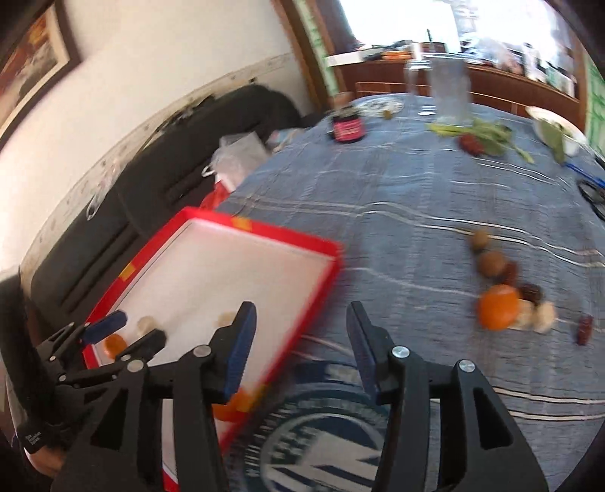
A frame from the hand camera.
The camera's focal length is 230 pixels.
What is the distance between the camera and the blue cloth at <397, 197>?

about 24.2 centimetres

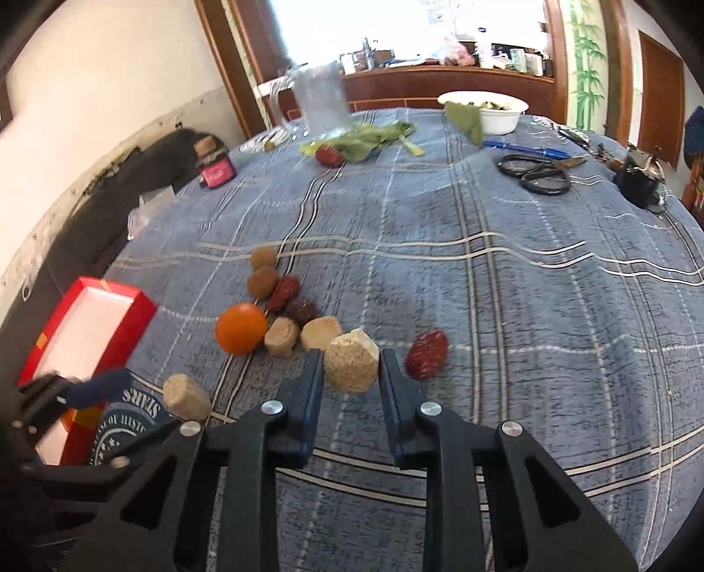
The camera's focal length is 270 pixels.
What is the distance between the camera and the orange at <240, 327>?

about 14.9 centimetres

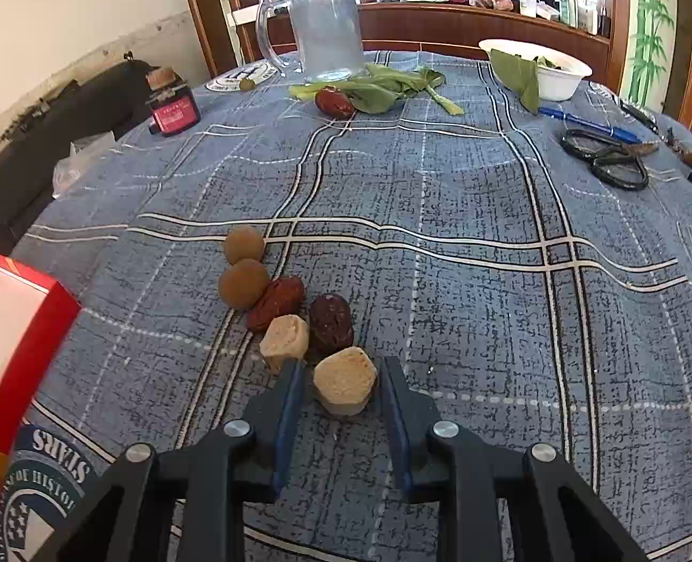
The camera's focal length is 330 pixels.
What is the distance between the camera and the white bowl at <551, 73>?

about 25.2 centimetres

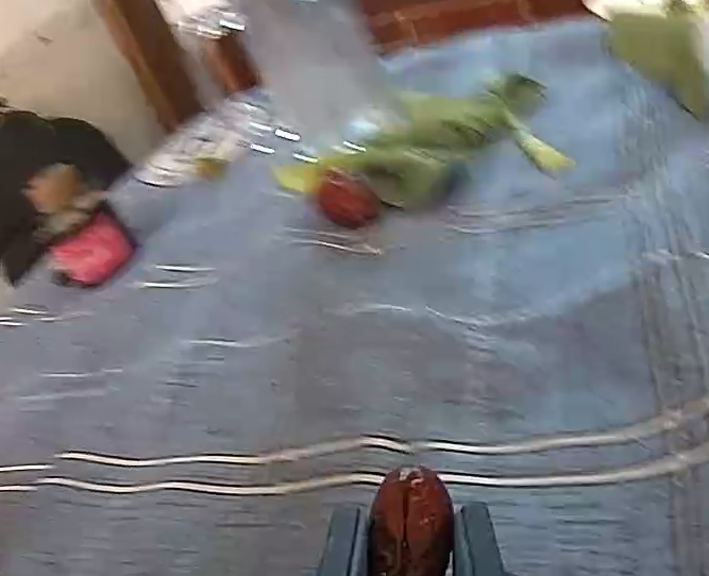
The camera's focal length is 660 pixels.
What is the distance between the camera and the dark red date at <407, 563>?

about 10.6 centimetres

